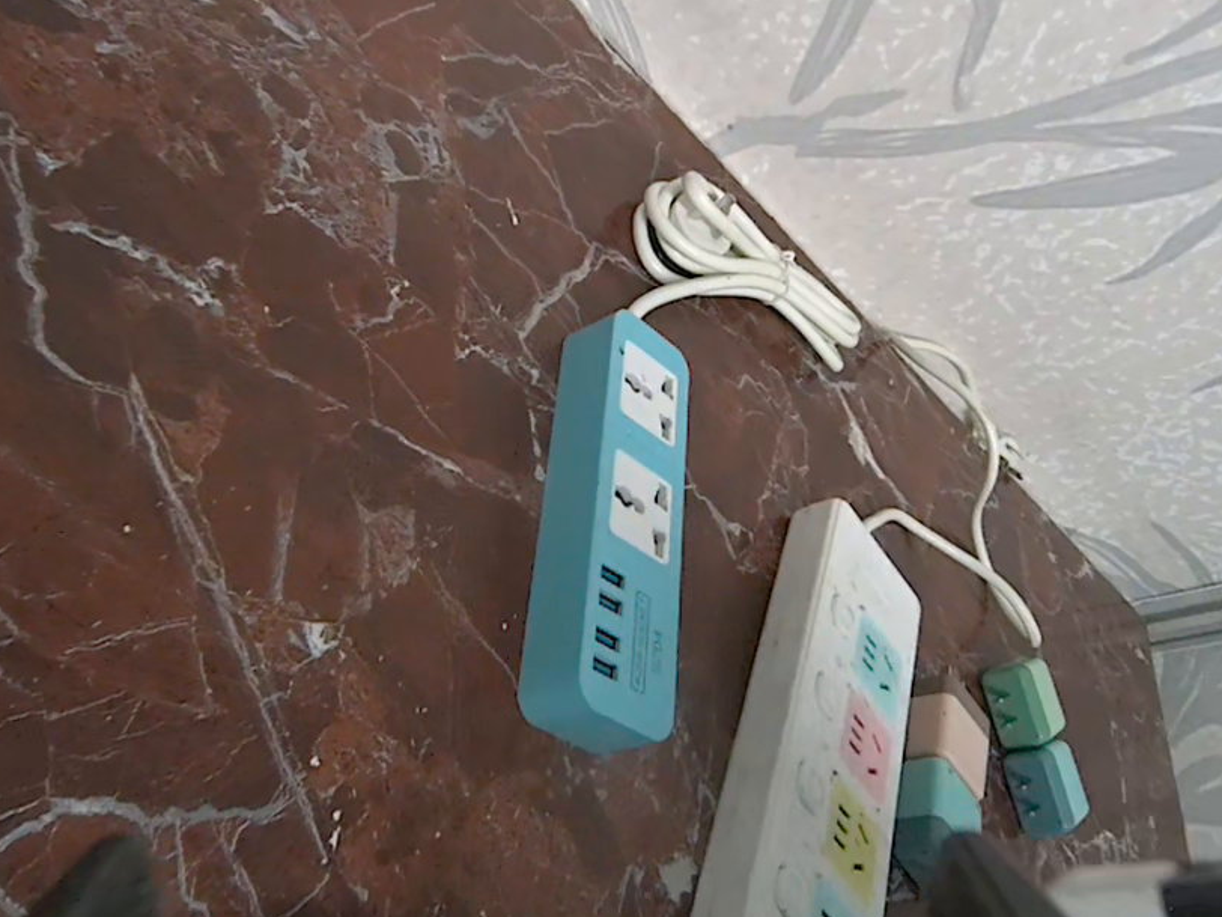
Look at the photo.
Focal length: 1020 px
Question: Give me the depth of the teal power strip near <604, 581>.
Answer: 36.6 cm

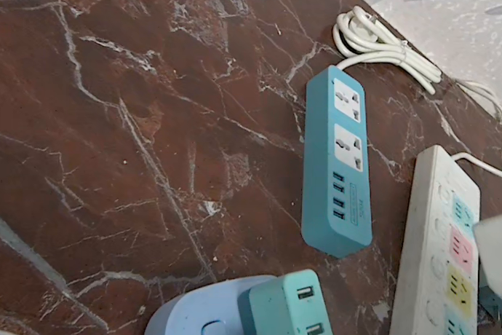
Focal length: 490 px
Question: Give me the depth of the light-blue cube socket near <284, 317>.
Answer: 26.0 cm

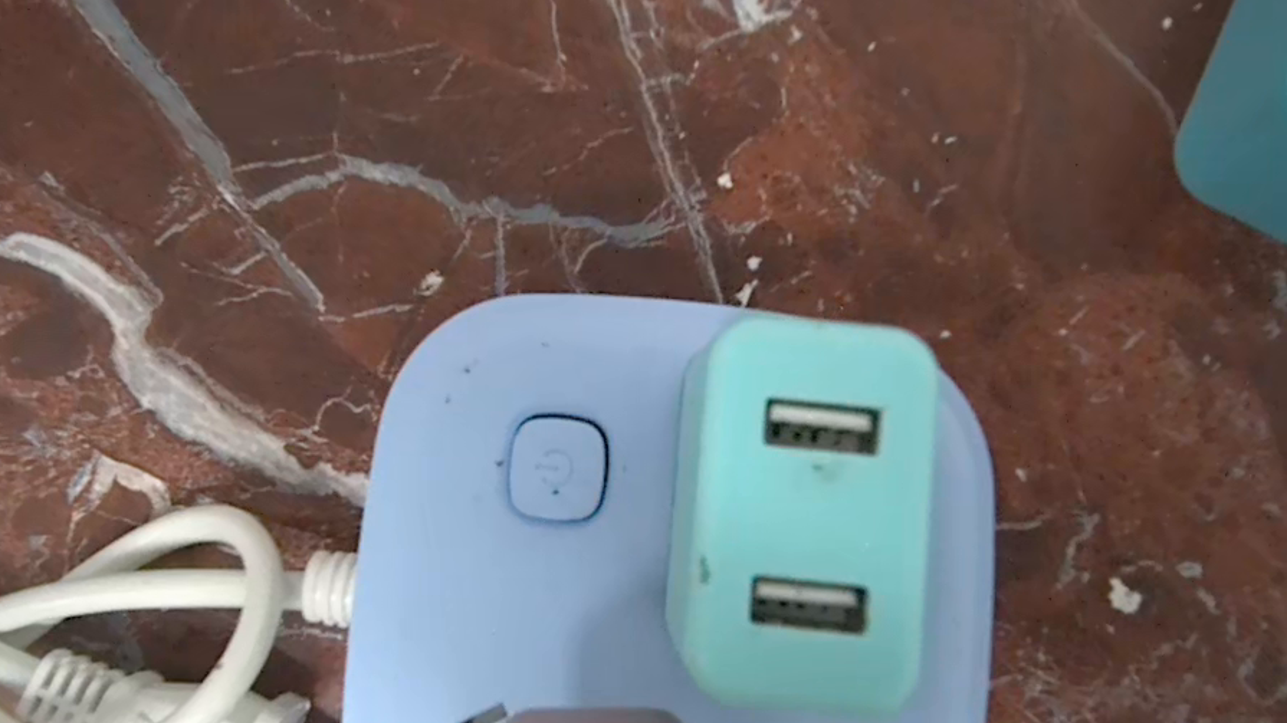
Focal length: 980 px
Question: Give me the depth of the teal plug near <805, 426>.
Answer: 10.7 cm

